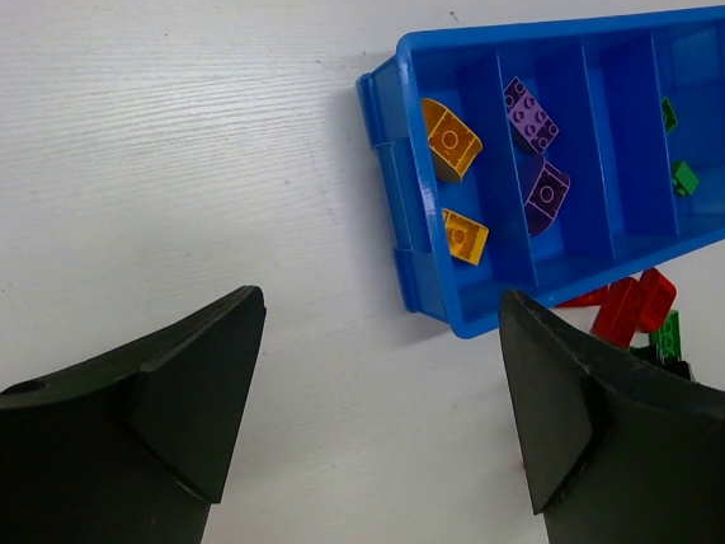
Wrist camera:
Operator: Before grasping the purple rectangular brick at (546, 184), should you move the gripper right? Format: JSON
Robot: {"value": true}
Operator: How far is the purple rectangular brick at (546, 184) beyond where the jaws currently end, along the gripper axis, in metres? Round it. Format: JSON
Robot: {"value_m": 0.22}
